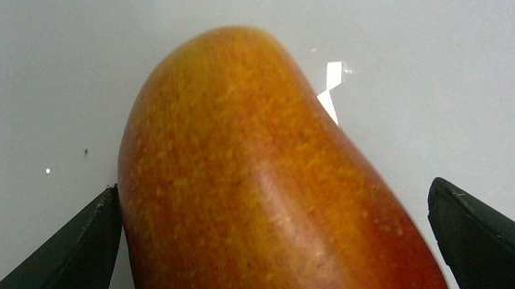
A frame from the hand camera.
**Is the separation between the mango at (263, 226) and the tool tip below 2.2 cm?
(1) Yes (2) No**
2

